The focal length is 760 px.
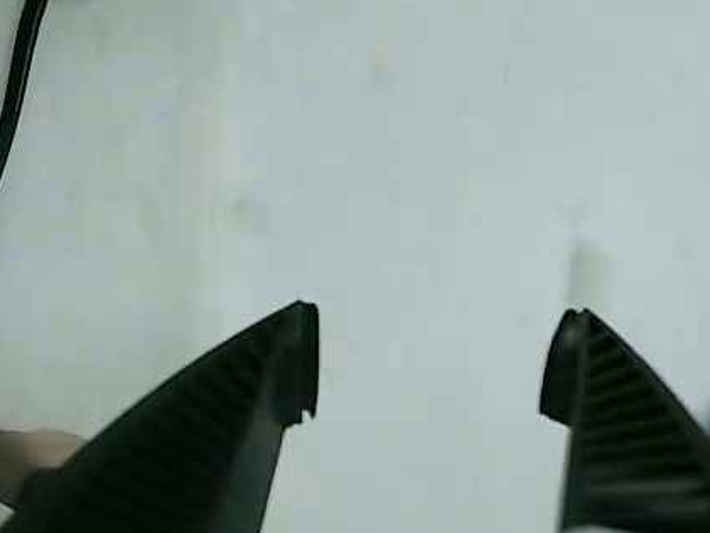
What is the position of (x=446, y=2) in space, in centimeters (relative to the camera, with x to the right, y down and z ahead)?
(2.7, -8.0, 22.7)

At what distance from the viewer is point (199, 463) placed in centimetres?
9.6

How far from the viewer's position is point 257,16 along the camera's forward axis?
8.76 inches

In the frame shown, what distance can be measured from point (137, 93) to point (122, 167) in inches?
0.93

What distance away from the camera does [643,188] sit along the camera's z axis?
25.5cm

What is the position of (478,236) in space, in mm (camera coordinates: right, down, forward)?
(41, -10, 255)

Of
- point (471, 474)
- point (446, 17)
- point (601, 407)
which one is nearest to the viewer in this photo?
point (601, 407)

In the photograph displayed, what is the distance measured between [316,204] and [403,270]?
37 millimetres

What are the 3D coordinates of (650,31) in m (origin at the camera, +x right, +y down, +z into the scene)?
(0.092, -0.073, 0.237)

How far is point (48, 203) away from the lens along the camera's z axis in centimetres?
23.4

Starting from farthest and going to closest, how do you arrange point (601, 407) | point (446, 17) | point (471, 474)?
point (471, 474) → point (446, 17) → point (601, 407)

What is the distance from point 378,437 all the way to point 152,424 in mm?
183

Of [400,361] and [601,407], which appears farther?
[400,361]

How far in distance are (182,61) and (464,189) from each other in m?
0.097

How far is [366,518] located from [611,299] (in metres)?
0.119

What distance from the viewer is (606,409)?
4.11 inches

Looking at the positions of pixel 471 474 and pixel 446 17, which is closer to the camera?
pixel 446 17

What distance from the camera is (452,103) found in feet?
0.782

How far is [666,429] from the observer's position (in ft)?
0.329

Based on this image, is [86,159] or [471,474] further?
[471,474]

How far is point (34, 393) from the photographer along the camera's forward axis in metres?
0.256

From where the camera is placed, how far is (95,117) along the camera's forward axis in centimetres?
22.7
